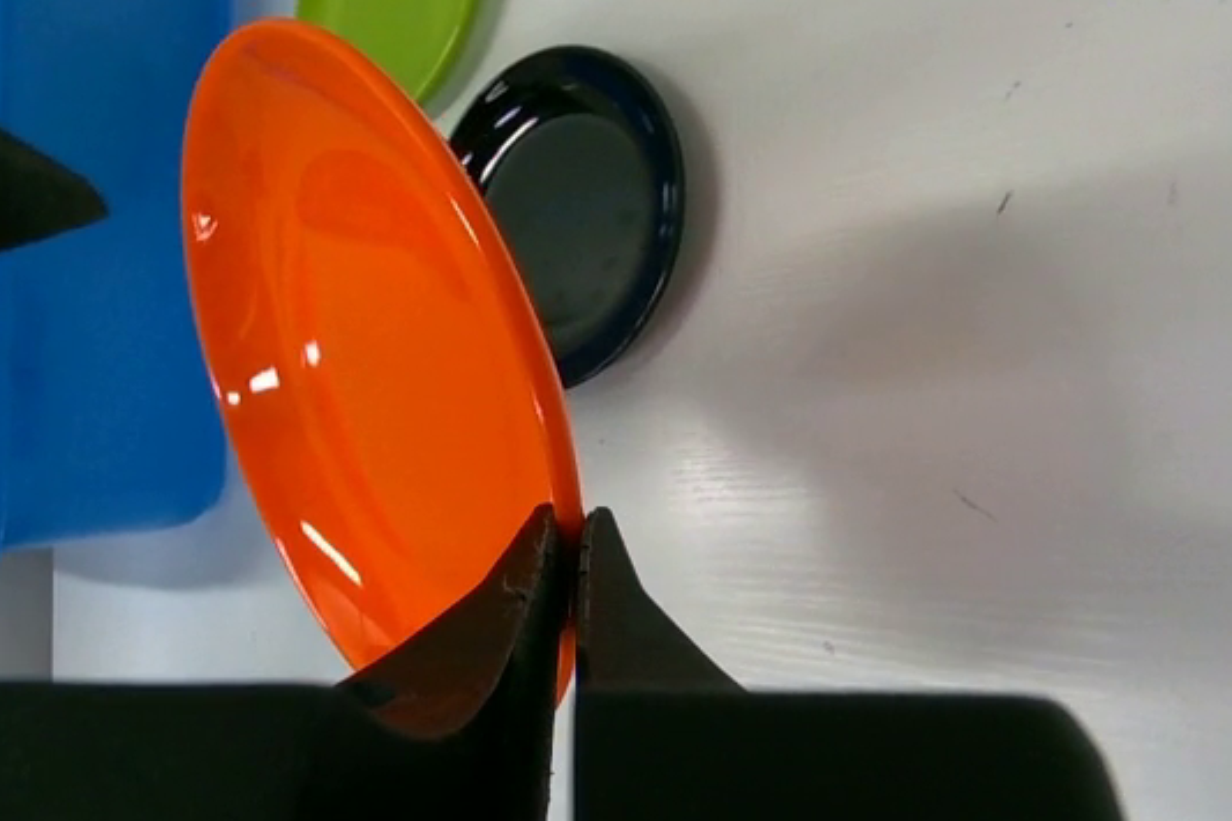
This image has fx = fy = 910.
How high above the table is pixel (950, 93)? Approx. 0.0 centimetres.
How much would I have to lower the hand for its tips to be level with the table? Approx. 18.7 centimetres.
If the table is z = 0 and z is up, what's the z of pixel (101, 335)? Approx. 8.6 centimetres.
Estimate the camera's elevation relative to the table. Approx. 30.1 centimetres.
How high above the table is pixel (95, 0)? Approx. 9.4 centimetres.
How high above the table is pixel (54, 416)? Approx. 11.2 centimetres.
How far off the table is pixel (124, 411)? Approx. 7.3 centimetres.
